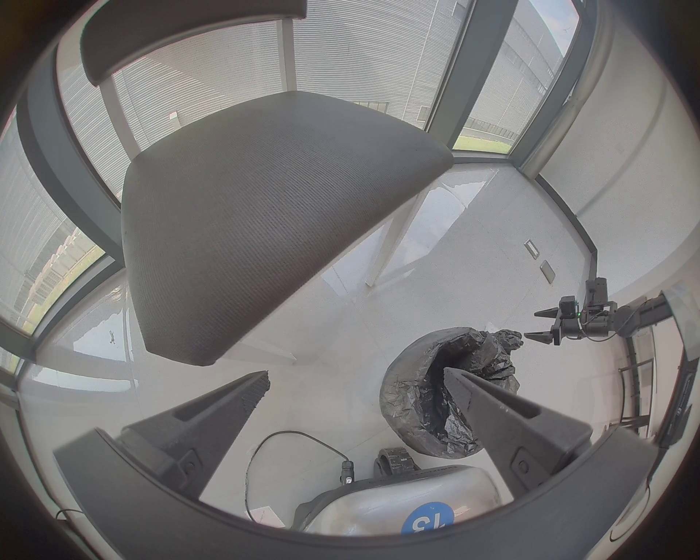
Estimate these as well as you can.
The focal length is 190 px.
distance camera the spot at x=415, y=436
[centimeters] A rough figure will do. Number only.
24
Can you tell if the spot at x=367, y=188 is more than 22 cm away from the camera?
No
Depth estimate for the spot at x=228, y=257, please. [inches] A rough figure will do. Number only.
4
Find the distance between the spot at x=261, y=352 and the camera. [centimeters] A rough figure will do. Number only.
23
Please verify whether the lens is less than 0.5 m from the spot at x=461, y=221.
No
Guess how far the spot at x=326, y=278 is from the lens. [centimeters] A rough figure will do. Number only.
59
